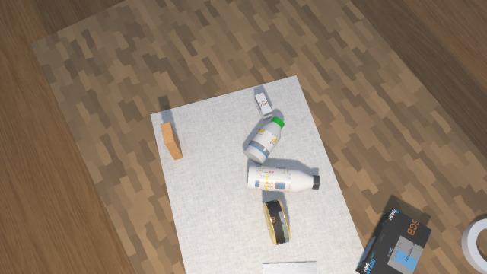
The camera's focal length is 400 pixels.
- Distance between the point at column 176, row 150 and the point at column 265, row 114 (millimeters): 211
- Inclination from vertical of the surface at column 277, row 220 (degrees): 85
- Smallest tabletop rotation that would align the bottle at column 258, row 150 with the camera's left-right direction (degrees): 55
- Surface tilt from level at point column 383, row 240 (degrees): 0
